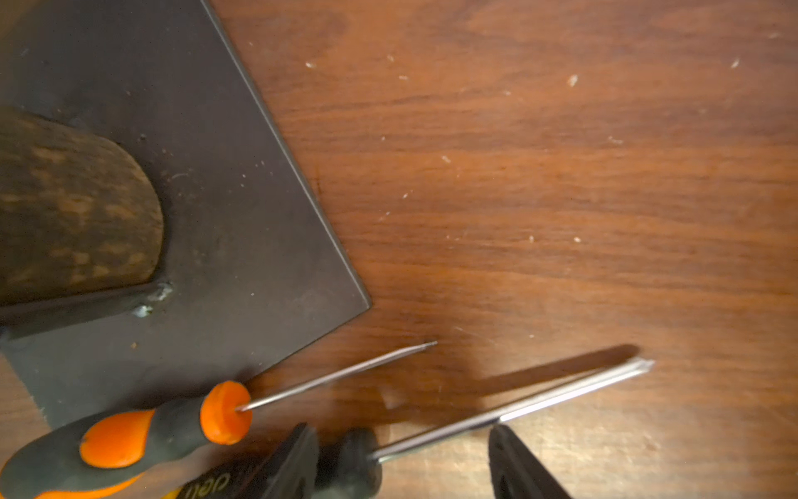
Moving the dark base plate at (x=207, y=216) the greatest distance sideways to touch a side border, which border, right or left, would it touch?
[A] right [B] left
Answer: [A]
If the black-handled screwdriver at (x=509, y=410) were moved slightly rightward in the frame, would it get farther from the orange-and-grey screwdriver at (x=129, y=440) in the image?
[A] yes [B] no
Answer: [A]
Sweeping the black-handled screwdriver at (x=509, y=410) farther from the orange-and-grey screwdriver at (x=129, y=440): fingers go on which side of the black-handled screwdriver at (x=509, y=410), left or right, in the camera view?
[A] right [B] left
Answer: [B]
